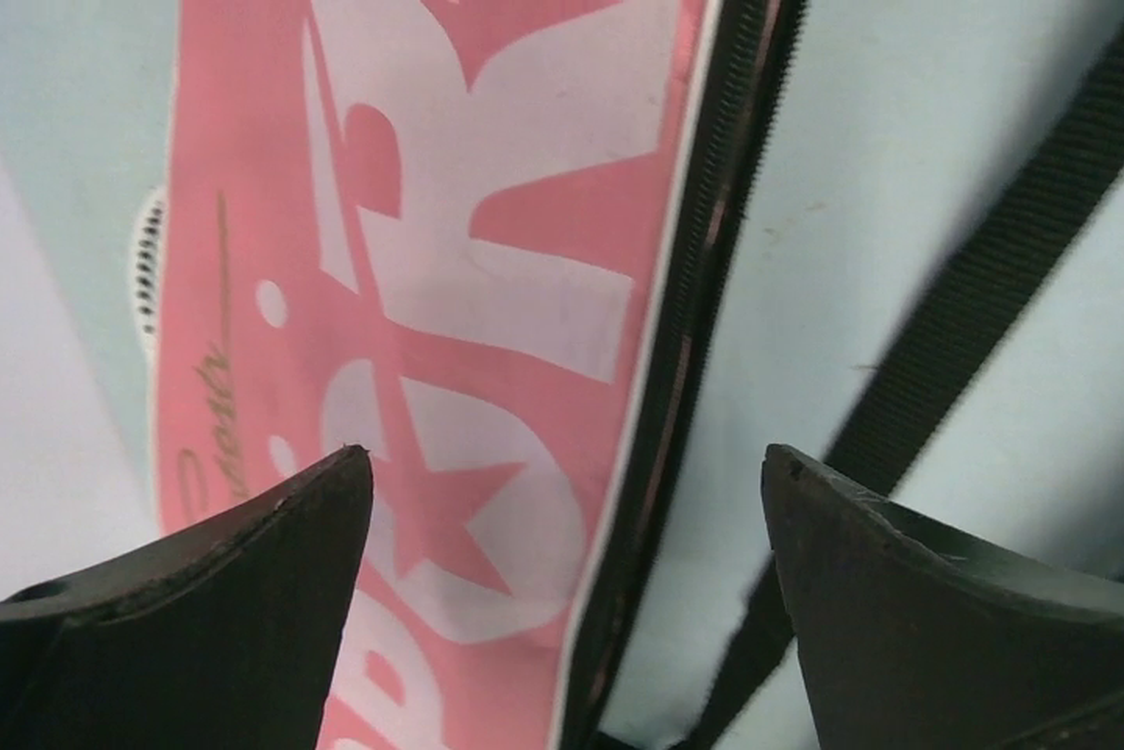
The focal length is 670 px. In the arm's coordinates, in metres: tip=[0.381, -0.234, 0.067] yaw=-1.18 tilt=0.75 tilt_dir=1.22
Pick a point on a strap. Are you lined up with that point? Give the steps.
Strap: pixel (1001, 264)
Spot straight below the gripper: (655, 393)
Offset right in the image: about 0.071 m
Offset up in the image: about 0.042 m
Image right, in the arm's axes = (cos(yaw), sin(yaw)) = (cos(-1.18), sin(-1.18)) = (0.381, -0.925)
Image up, in the arm's axes = (-sin(yaw), cos(yaw)) = (0.925, 0.381)
Move = offset right * image right + offset up * image up = 0.071 * (0.381, -0.925) + 0.042 * (0.925, 0.381) = (0.066, -0.050) m
Goal = tip + move = (0.381, -0.234) + (0.066, -0.050) = (0.447, -0.284) m
Length of the move = sqrt(0.066^2 + (-0.050)^2) = 0.083 m
Lined up (within 0.02 m)? 0.083 >= 0.02, so no
